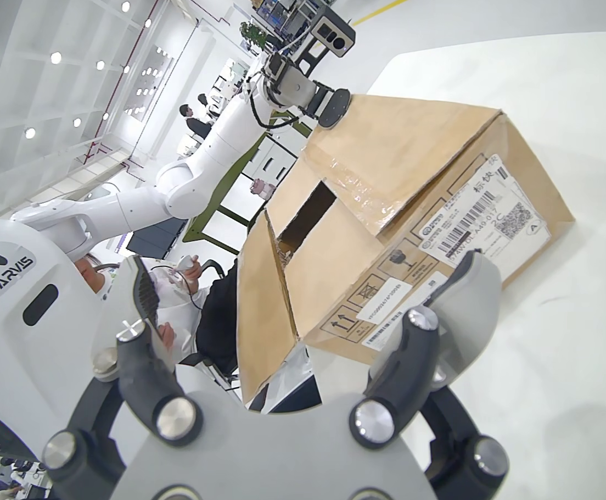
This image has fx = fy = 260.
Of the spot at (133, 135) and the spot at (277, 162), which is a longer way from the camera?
My answer is the spot at (133, 135).
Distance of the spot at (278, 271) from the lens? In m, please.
I'd say 0.34 m.
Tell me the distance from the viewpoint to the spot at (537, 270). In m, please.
It's about 0.25 m away.
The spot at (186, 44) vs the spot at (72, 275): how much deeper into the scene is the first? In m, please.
Around 4.63 m, I think.
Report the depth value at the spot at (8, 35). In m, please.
Somewhere near 2.67 m.
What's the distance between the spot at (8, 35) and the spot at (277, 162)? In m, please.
~4.38 m
